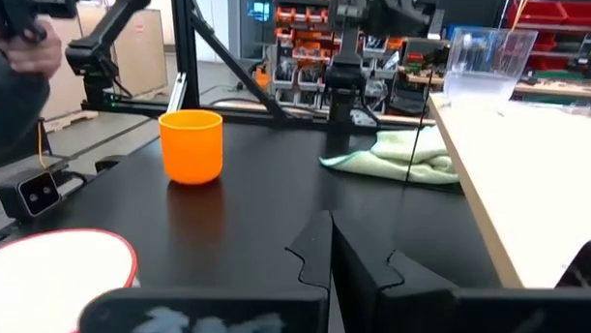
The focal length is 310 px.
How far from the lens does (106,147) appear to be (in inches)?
110.36

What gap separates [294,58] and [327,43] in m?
0.271

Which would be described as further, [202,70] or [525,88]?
[202,70]

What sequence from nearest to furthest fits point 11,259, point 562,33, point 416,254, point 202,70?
point 11,259 → point 416,254 → point 562,33 → point 202,70

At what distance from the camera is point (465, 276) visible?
0.317 meters

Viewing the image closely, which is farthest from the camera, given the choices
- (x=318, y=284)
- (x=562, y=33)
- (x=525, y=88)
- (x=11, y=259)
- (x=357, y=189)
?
(x=562, y=33)

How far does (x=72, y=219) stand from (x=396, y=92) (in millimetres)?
2958

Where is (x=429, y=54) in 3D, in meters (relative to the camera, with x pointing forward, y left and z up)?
(2.600, -1.128, 0.937)

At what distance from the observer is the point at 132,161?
0.516m

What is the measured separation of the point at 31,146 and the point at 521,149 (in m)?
3.009

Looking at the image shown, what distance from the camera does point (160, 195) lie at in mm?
424

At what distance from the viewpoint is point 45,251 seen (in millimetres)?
169

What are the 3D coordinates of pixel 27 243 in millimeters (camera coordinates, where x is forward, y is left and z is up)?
(173, 148, -43)

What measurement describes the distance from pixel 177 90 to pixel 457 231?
61.9 centimetres

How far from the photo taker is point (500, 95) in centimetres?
33.3

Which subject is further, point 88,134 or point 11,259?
point 88,134

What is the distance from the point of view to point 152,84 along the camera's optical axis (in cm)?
378.0

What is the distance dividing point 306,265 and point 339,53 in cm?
67.6

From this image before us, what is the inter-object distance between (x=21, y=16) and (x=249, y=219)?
0.367 metres

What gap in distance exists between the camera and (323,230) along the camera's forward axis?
0.278 feet

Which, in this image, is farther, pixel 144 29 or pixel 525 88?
pixel 144 29

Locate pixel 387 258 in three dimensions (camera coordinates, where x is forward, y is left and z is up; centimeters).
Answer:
(6.8, -2.0, -2.0)

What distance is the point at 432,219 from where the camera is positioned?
41.1 cm
